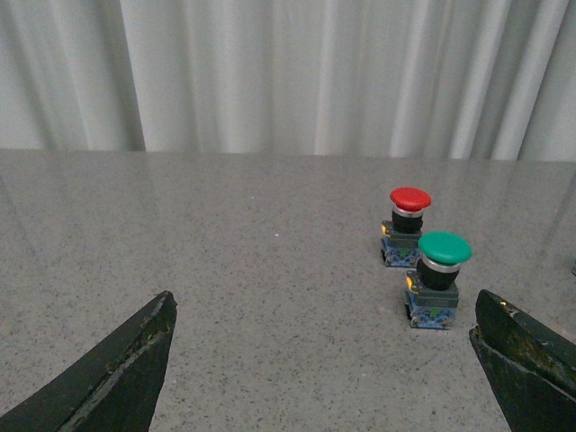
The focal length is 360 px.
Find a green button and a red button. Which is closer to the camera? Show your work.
Green button: pixel (445, 247), depth ≈ 25.7 cm
Red button: pixel (409, 198), depth ≈ 34.1 cm
Compare the depths: 25.7 < 34.1
Answer: green button
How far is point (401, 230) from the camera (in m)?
0.351
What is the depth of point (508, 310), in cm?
8.6
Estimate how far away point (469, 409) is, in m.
0.233
